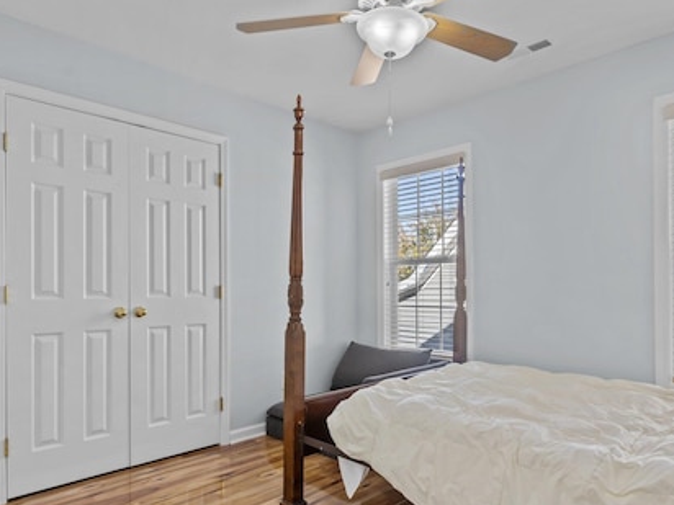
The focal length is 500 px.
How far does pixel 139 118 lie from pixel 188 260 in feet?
3.13

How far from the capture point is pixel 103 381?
2.96 meters

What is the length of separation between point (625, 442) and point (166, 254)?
2.74 meters

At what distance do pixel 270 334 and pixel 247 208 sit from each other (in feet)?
3.23

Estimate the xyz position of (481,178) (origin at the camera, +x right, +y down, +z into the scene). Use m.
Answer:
(1.06, -0.53, 3.73)

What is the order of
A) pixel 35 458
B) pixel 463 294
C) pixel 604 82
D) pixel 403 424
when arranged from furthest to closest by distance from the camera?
1. pixel 463 294
2. pixel 604 82
3. pixel 35 458
4. pixel 403 424

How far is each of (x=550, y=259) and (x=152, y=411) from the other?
277 centimetres

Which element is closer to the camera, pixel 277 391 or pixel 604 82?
pixel 604 82

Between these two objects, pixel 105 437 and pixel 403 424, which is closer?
pixel 403 424

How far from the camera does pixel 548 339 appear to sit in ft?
10.8

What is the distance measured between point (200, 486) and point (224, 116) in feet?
8.12

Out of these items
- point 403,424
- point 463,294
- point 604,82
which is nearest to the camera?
point 403,424

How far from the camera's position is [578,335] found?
3.16 meters

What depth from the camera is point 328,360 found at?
430 cm

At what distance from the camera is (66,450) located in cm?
278

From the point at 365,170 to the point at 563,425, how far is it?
9.79 ft

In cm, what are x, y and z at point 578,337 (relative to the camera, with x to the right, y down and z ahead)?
(152, 54, 316)

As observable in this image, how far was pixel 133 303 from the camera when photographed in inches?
123

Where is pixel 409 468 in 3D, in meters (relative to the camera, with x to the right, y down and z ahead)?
(0.31, 0.92, 2.10)

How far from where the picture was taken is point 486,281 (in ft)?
12.0

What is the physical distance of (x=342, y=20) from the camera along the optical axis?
2041 millimetres

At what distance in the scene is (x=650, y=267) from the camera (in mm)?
2901

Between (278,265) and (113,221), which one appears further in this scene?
(278,265)
